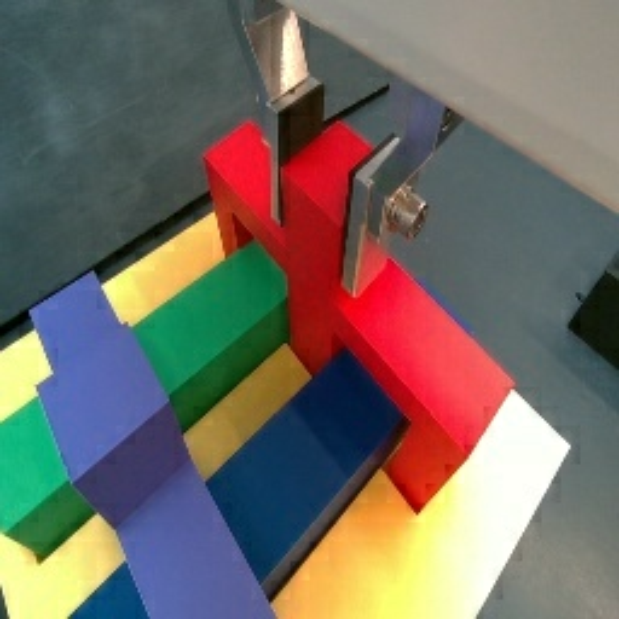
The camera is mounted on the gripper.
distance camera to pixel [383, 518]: 17.3 cm
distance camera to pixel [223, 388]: 19.9 cm
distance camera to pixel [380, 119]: 43.1 cm
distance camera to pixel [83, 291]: 17.7 cm
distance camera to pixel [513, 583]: 20.8 cm
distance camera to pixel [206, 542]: 12.7 cm
